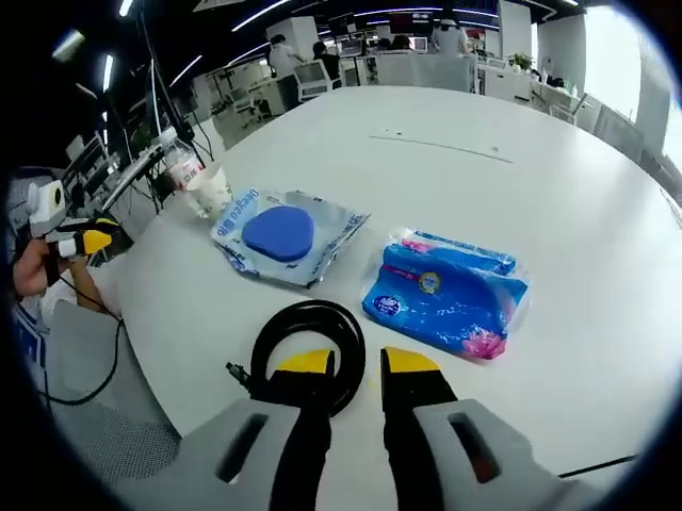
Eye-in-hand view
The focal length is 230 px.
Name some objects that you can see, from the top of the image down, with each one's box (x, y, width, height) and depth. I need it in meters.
white office chair: [294, 61, 38, 41]; 2.243 m
white office chair: [228, 87, 26, 27]; 3.489 m
clear plastic bottle: [159, 128, 49, 90]; 0.265 m
white paper cup: [185, 162, 47, 57]; 0.264 m
blue white plastic packet: [211, 188, 158, 99]; 0.255 m
blue sponge: [242, 207, 72, 55]; 0.261 m
blue white plastic packet: [362, 230, 167, 130]; 0.172 m
coiled black cable: [227, 300, 139, 116]; 0.187 m

